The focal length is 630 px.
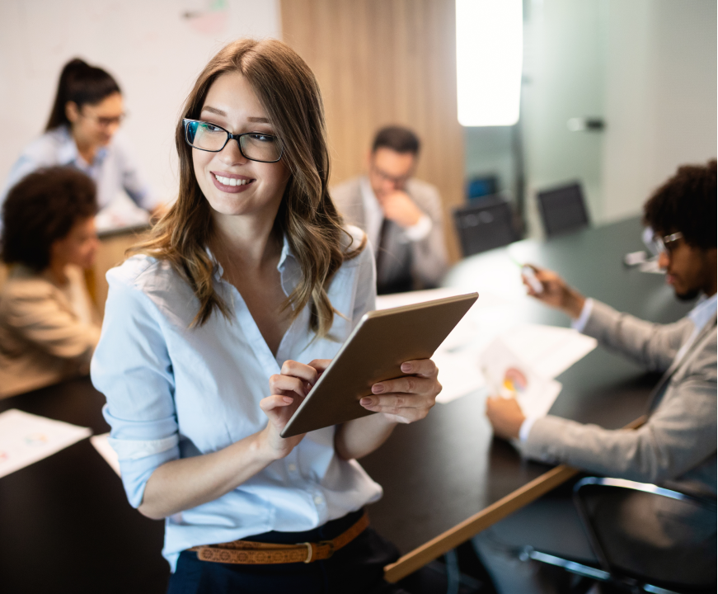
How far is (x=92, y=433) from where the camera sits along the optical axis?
5.12 feet

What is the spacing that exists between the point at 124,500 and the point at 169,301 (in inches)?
22.1

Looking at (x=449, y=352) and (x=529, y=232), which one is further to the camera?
(x=529, y=232)

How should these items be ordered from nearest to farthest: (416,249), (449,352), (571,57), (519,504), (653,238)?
(519,504) → (653,238) → (449,352) → (416,249) → (571,57)

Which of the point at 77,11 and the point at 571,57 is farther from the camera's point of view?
the point at 571,57

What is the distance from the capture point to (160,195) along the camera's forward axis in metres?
3.91

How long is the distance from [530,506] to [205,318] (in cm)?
101

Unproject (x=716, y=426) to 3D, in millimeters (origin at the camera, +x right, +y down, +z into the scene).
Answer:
(743, 268, 1307)

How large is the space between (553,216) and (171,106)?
241 cm

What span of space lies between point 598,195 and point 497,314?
12.2ft

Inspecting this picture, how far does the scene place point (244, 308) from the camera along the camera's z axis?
1.05 metres

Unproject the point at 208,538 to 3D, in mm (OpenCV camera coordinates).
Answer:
(-243, 391, 1020)

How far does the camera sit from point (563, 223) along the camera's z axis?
3834 mm

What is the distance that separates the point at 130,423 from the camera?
98 cm

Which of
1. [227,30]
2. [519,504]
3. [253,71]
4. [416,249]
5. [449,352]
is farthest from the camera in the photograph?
[227,30]

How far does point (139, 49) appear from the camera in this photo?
3670mm

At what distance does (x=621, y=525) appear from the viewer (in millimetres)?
1458

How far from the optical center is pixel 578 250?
123 inches

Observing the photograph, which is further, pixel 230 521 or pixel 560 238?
pixel 560 238

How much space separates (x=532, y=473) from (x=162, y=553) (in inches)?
30.3

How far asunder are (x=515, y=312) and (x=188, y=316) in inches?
61.0

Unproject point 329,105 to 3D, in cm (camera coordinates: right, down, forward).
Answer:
(-22, -139, 456)

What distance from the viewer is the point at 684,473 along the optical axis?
138 centimetres
